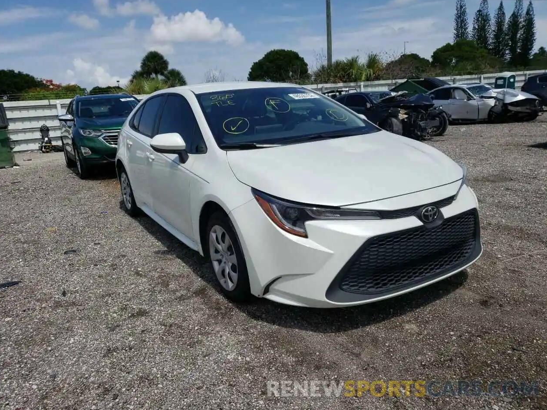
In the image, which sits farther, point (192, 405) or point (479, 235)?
point (479, 235)

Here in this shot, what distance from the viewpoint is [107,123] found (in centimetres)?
927

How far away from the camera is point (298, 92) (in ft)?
15.3

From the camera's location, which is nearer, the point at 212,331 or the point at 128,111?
the point at 212,331

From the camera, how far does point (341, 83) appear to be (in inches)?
945

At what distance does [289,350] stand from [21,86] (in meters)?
60.2

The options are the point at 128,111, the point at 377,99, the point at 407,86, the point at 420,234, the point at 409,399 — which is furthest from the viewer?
the point at 407,86

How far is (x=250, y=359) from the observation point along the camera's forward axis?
2922 mm

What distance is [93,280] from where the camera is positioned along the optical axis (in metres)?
4.34

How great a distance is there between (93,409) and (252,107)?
105 inches

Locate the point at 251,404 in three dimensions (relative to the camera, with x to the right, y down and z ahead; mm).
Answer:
(-119, 1064, 2533)

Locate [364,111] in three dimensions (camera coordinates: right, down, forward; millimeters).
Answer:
(2447, -2511, 12677)

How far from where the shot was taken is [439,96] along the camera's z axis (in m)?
17.0

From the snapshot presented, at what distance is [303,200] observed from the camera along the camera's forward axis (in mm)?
2900

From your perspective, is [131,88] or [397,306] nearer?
[397,306]

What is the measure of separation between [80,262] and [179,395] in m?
2.68

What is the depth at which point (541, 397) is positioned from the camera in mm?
2423

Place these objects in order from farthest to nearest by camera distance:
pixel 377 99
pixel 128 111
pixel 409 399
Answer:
1. pixel 377 99
2. pixel 128 111
3. pixel 409 399

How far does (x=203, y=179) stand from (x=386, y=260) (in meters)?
1.52

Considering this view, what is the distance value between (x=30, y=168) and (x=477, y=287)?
1150 centimetres

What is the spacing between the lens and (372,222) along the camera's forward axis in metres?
2.85

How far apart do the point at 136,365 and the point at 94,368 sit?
0.86ft

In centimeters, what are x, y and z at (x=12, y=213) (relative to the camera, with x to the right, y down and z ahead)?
(-398, 13, 724)
